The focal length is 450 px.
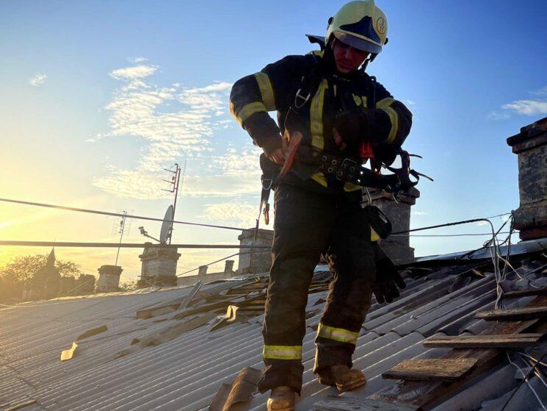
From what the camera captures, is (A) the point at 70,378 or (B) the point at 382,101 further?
(A) the point at 70,378

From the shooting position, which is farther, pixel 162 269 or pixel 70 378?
pixel 162 269

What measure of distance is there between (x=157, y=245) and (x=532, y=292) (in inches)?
311

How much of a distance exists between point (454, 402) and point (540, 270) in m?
2.34

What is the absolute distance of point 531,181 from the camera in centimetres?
442

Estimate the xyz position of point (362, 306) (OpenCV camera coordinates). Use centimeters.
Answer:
(49, 56, 252)

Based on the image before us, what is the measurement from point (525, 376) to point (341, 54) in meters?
1.86

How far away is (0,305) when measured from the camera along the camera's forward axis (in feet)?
46.3

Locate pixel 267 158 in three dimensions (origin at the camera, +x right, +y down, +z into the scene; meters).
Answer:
(-0.04, -0.28, 2.71)

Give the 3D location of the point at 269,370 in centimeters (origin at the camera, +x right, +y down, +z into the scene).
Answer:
(-2, 85, 231)

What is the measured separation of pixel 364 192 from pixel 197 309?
4.06 meters

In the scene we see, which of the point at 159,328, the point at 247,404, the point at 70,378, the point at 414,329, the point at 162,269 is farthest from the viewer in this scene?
the point at 162,269

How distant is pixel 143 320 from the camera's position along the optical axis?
23.0 feet

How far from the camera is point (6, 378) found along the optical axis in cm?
511

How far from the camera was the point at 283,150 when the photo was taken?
244cm

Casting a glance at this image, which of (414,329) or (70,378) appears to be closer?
(414,329)

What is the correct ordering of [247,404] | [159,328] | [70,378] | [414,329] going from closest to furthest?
[247,404] → [414,329] → [70,378] → [159,328]

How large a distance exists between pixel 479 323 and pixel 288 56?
1.94m

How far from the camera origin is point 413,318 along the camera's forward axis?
3500mm

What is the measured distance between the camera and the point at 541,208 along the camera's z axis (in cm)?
437

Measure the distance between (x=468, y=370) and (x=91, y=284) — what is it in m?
20.2

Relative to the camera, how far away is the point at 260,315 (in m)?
5.34

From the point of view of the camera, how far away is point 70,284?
3072cm
